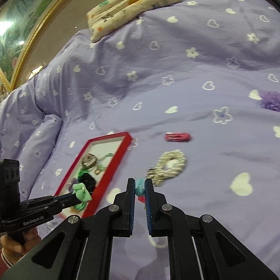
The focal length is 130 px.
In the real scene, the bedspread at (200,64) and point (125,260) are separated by 0.55 m, point to point.
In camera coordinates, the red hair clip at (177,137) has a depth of 0.28 m.
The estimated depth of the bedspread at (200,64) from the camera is 0.36 m.
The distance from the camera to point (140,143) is 0.35 m.
